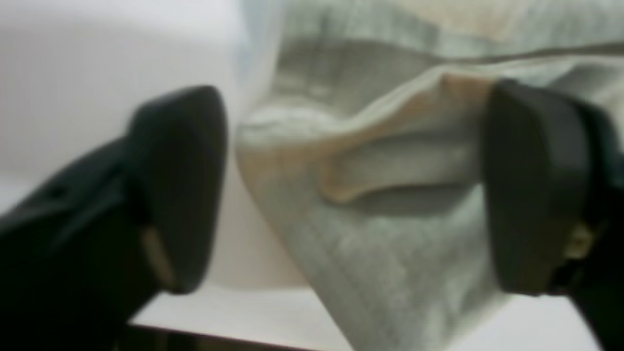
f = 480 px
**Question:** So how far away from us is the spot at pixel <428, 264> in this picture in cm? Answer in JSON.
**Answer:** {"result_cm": 11.8}

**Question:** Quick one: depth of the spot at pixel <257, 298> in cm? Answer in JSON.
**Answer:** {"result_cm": 15.0}

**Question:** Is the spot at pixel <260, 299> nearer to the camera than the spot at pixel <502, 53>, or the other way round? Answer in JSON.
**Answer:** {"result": "spot at pixel <502, 53>"}

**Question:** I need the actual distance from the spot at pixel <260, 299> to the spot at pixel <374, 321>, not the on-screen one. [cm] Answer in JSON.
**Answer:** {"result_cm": 4.2}

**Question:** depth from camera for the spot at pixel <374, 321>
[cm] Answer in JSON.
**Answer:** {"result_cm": 12.2}

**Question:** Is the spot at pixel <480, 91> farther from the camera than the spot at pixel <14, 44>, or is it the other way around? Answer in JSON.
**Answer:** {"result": "spot at pixel <14, 44>"}

